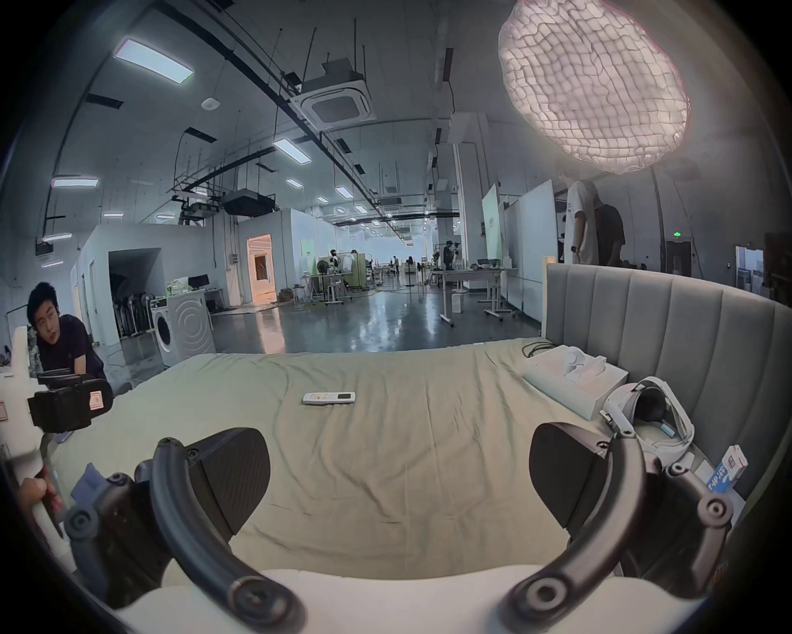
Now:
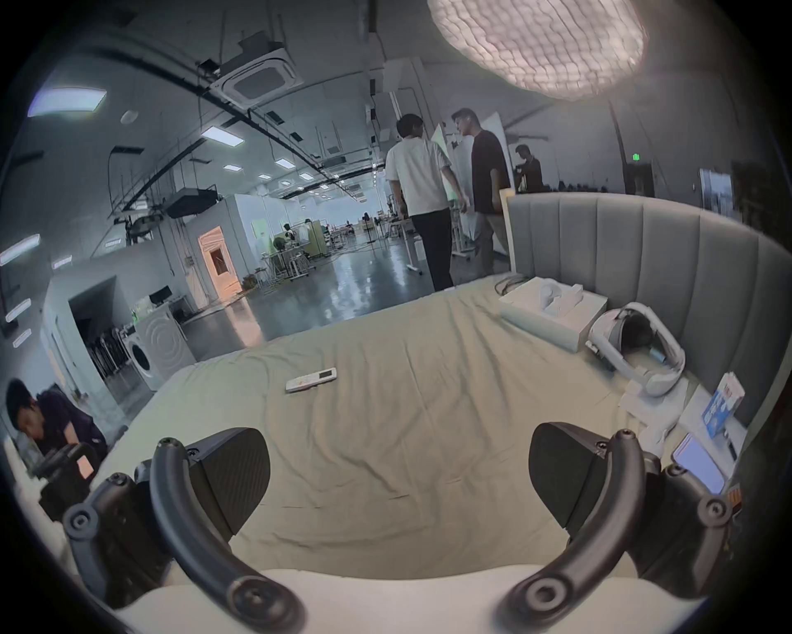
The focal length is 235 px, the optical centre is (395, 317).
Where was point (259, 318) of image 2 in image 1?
[286, 331]
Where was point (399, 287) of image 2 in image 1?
[428, 335]
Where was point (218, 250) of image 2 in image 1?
[263, 257]
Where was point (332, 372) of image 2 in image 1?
[351, 395]
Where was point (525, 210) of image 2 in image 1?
[562, 278]
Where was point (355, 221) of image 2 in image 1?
[399, 262]
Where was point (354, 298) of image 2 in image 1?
[382, 335]
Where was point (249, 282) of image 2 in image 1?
[285, 294]
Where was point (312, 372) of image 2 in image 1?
[331, 391]
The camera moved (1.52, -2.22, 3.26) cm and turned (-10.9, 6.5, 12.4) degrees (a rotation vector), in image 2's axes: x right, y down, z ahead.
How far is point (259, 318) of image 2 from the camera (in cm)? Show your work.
Match in image 1: (286, 331)
Lens distortion: too large to triangulate
Estimated depth: about 342.0 cm
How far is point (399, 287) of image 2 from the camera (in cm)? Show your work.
Match in image 1: (428, 335)
Lens distortion: small
Corrected for the turn = (428, 335) rotated by (10.9, -6.5, -12.4) degrees = (400, 286)
Parallax in x = 400 - 399 = 1 px, too small to triangulate
Estimated depth: about 288.0 cm
